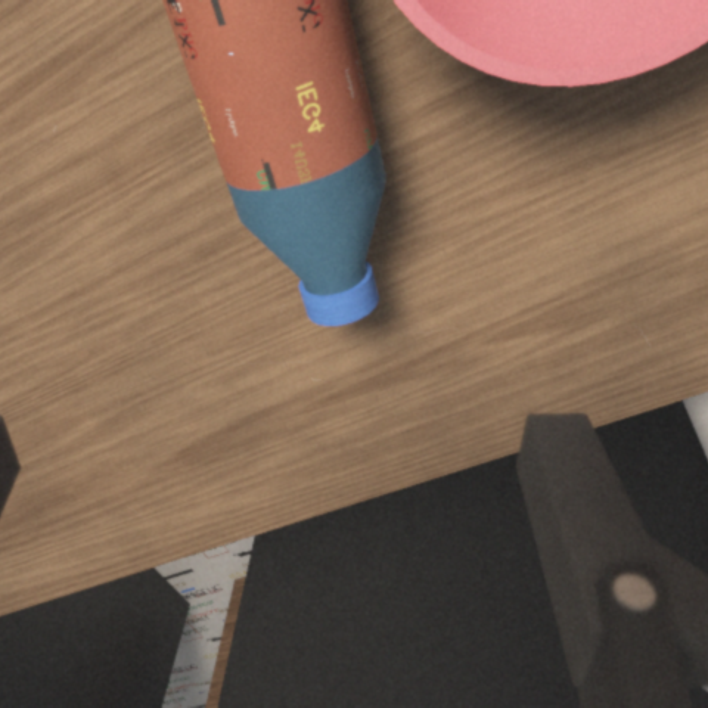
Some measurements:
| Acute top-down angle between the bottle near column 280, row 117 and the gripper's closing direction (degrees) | 76 |
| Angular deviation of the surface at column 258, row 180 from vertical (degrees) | 69 |
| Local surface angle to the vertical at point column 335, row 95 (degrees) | 42 |
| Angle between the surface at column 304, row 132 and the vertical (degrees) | 70 |
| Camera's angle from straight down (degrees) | 37 |
